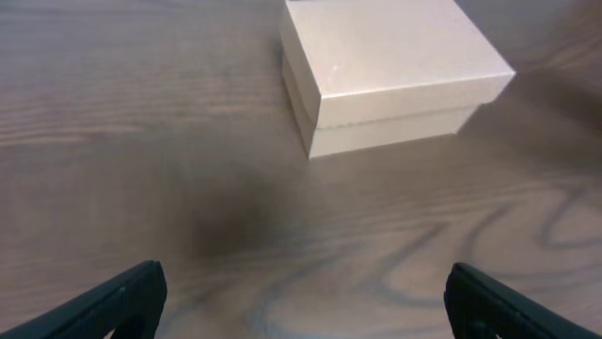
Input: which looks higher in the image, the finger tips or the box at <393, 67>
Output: the box at <393, 67>
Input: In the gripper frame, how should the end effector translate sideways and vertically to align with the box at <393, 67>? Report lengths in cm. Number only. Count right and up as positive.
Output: (8.0, 3.5)
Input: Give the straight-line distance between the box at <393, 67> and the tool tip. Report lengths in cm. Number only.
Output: 22.9
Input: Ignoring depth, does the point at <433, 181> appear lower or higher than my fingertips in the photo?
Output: higher
